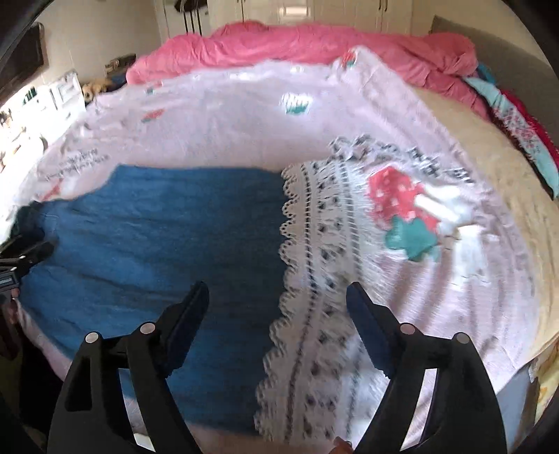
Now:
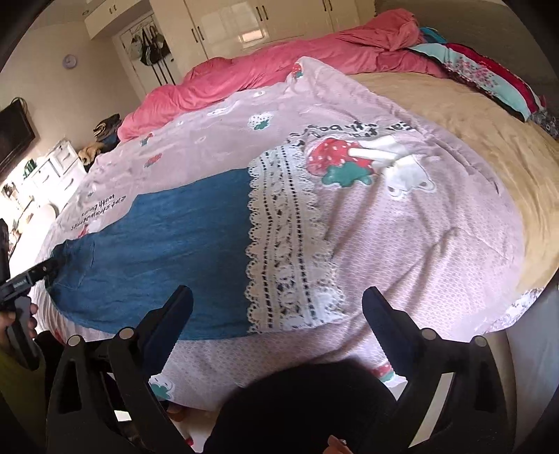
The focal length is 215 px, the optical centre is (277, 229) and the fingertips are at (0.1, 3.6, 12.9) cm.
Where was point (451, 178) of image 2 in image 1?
[505, 274]
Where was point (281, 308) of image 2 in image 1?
[305, 425]
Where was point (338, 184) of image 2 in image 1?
[404, 251]
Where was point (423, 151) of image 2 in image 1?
[482, 222]
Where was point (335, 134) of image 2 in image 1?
[396, 161]
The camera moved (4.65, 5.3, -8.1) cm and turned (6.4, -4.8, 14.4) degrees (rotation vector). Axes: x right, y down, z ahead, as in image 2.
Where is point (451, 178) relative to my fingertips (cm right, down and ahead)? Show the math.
Match in image 1: (505, 274)
Lens distortion: too large to triangulate
Depth by eye: about 17.5 cm
Right of the camera: about 19.3 cm
Down from the camera: about -5.6 cm
From the fingertips = (right, down, depth) - fingertips = (19.3, -5.6, 17.5) - (0.1, 3.6, 12.9) = (19.2, -9.2, 4.6) cm
Between the fingers? no
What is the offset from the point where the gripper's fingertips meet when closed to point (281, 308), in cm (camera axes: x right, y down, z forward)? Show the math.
Match in image 1: (305, 425)
Lens distortion: too large to triangulate
Depth by eye: about 14.8 cm
Right of the camera: about 0.3 cm
Down from the camera: about 5.7 cm
From the fingertips = (right, down, depth) - fingertips = (0.3, 5.7, 14.8) - (0.1, 3.6, 12.9) = (0.2, 2.1, 1.9) cm
Between the fingers? no
